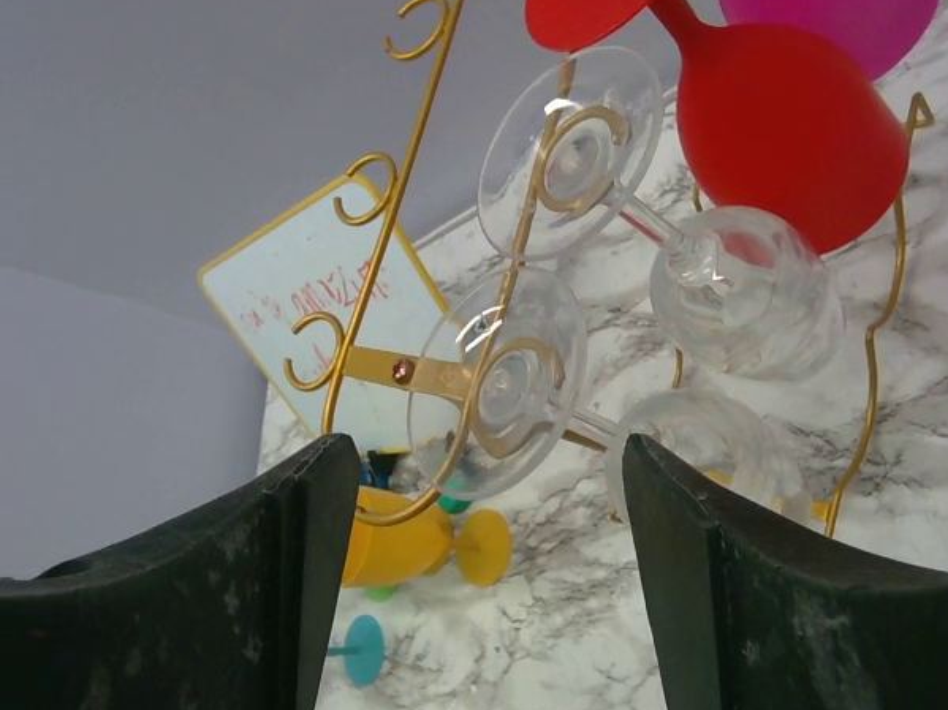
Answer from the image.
The yellow cup seen at (391, 555) on the left side of the tool? Return a boolean.
Answer:
True
Along the approach axis only, how far from the fingertips to the yellow cup seen at (391, 555), in mm? Just the number.
Answer:
123
